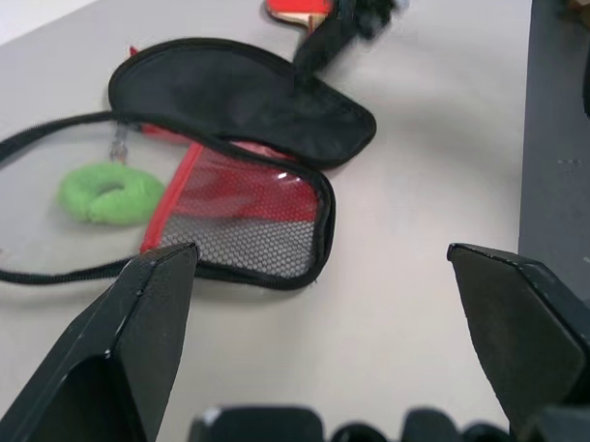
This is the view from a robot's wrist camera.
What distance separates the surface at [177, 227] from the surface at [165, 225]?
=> 0.3 inches
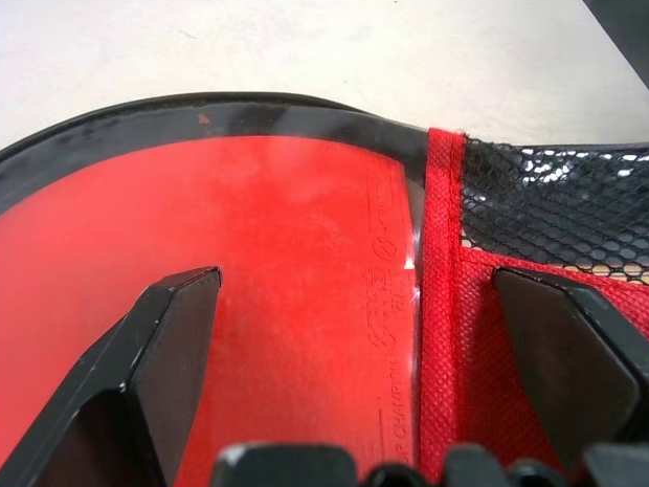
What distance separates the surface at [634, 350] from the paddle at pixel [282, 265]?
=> 3.1 inches
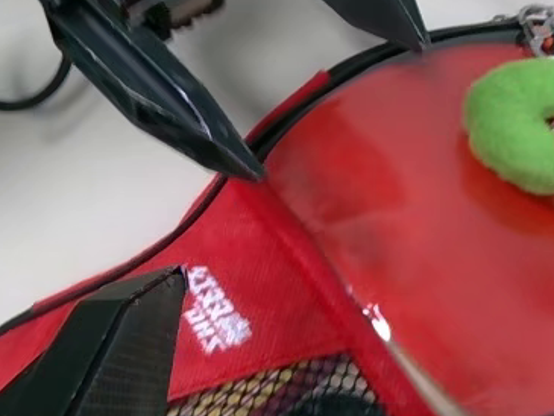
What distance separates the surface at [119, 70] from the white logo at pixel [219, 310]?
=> 3.1 inches
